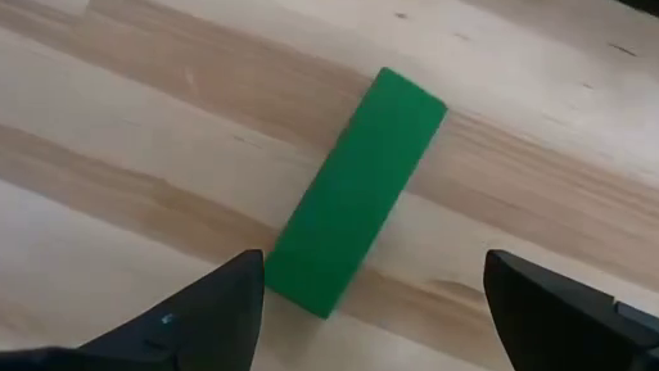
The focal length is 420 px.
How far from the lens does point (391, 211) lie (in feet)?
0.472

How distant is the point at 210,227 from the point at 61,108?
0.064 meters

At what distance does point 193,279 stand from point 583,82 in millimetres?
160

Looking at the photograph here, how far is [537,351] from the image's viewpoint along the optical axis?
8.2 centimetres

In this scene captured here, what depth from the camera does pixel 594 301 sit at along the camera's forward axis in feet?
0.245

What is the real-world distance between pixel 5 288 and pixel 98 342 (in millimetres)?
95

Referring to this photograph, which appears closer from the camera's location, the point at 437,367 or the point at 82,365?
the point at 82,365

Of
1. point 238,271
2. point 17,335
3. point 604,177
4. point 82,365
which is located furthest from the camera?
point 604,177

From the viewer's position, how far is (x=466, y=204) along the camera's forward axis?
0.146 metres

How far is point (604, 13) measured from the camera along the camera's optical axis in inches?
6.44

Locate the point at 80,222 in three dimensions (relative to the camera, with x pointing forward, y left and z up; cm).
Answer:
(13.6, 8.0, -1.2)

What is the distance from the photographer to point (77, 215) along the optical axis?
5.37 inches

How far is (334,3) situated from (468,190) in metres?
0.084

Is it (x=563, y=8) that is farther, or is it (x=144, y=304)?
(x=563, y=8)

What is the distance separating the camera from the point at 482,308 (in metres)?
0.141

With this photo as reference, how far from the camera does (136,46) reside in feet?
0.483

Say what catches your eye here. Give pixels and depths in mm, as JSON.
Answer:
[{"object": "single green block", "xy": [356, 212], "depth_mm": 130}]

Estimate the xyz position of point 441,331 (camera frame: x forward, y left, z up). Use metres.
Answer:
(0.138, -0.038, -0.050)
